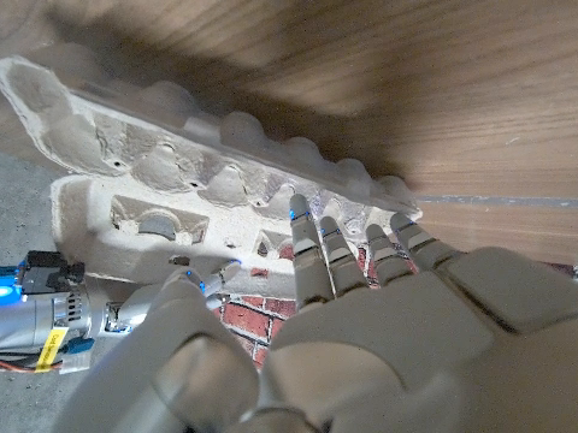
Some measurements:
Operator: how far the surface at (189, 217) from the surface at (266, 99)
Tell me briefly.
Robot: Estimated: 14.6 cm.
Operator: In this picture, how far from the camera is the surface at (511, 172)? Tell me briefly.
Robot: That's 19.2 cm.
Operator: What distance is there between the surface at (517, 167) and the surface at (243, 308)? Tell me briefly.
Robot: Straight line: 74.1 cm.
Operator: Report the depth value at the surface at (410, 37). Tell me briefly.
Robot: Estimated at 12.0 cm.
